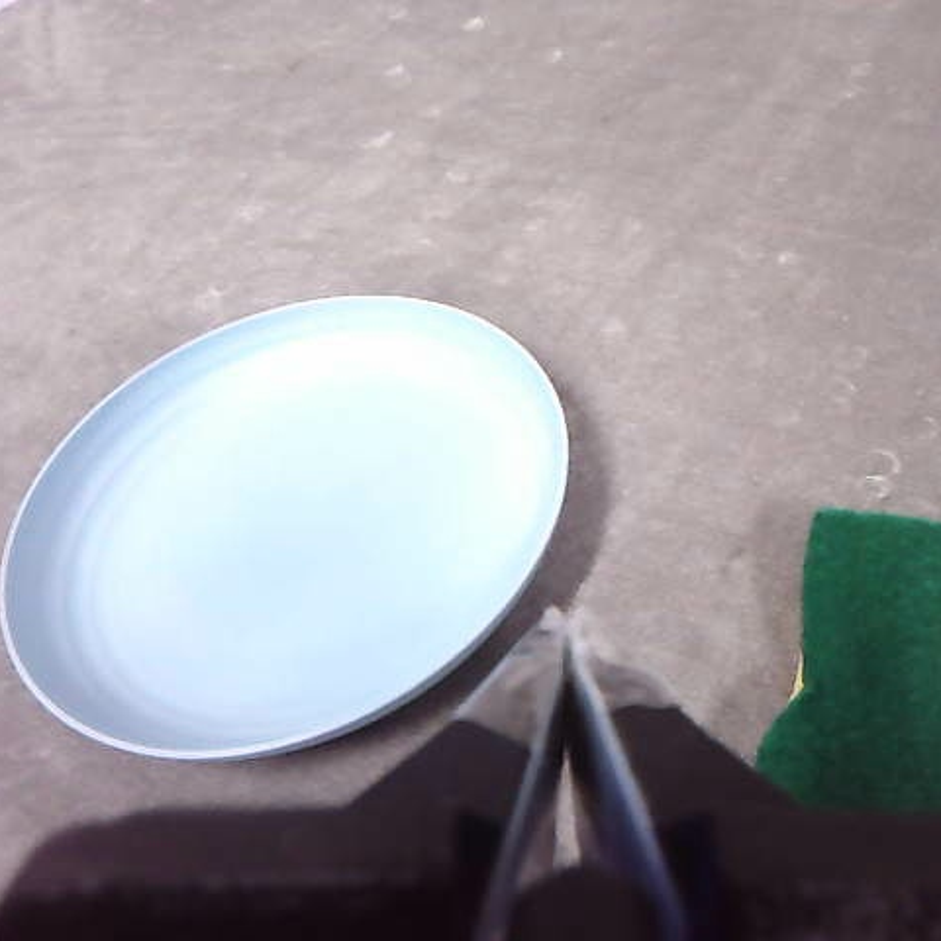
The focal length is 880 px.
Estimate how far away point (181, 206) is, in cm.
48.5
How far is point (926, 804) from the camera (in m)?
0.211
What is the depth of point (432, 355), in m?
0.364
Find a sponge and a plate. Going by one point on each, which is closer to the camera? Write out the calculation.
Sponge: at (910, 665), depth: about 23.2 cm
Plate: at (293, 514), depth: about 32.7 cm
Compare the depths: 23.2 < 32.7
Closer to the camera: sponge
